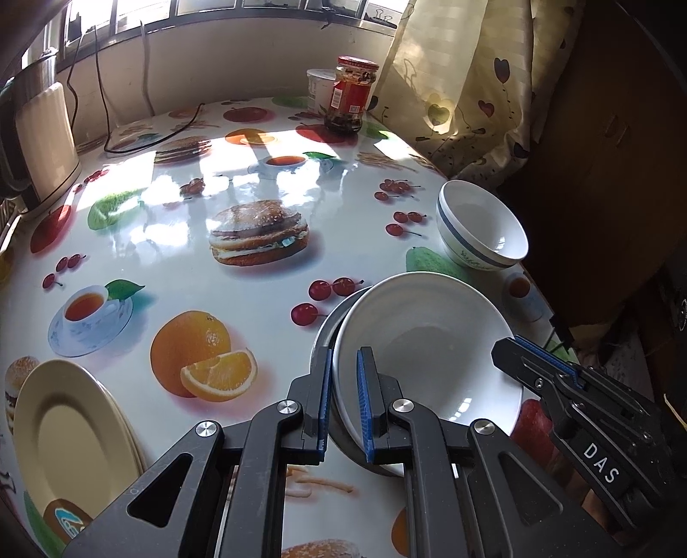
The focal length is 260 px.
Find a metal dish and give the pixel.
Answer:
[321, 344]

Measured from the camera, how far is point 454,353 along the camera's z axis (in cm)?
14.9

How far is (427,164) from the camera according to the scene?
0.38m

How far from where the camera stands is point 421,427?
2.65 inches

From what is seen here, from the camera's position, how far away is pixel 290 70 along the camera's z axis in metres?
0.43

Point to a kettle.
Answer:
(43, 137)

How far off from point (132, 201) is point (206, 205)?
0.10 metres

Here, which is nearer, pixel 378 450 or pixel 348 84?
pixel 378 450

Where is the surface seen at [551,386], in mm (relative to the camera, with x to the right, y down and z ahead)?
(98, 46, 88)

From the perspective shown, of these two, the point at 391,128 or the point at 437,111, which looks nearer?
the point at 437,111

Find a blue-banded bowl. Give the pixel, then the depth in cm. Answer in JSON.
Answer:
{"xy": [481, 225], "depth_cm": 26.8}

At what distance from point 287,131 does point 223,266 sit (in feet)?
0.91

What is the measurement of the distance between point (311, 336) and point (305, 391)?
0.331 feet

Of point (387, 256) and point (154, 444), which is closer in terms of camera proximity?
point (154, 444)

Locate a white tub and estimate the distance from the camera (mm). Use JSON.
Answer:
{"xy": [320, 90], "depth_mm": 369}

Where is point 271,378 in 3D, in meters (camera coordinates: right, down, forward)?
(-0.047, 0.060, 0.166)

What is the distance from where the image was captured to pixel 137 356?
146 mm

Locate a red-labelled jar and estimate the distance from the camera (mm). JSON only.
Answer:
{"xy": [350, 95], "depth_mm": 325}

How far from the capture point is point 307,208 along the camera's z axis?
26.2 centimetres

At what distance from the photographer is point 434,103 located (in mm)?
437

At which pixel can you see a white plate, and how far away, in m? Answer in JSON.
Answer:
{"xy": [423, 344], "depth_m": 0.150}

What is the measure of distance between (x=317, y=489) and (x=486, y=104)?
2.572ft

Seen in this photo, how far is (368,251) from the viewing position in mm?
247
